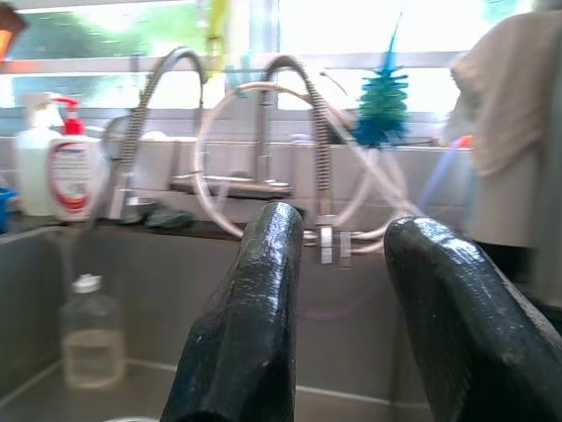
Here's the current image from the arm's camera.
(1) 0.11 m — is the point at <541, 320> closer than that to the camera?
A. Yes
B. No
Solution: A
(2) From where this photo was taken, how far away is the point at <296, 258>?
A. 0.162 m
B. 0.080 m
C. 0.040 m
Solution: B
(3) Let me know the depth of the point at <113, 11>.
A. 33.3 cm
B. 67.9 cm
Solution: B
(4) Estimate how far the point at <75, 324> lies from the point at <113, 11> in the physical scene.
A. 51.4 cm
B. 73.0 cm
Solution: A
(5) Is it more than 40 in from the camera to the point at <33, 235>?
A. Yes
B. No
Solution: B
